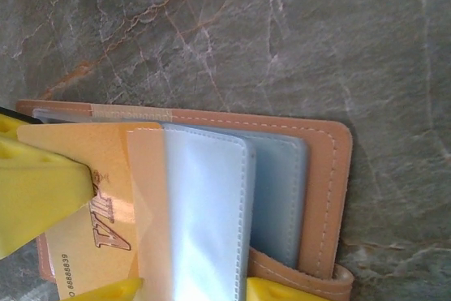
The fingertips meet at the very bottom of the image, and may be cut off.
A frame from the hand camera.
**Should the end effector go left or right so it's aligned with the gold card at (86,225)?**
Left, I think.

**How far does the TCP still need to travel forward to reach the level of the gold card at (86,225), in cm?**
Around 3.6 centimeters to go.

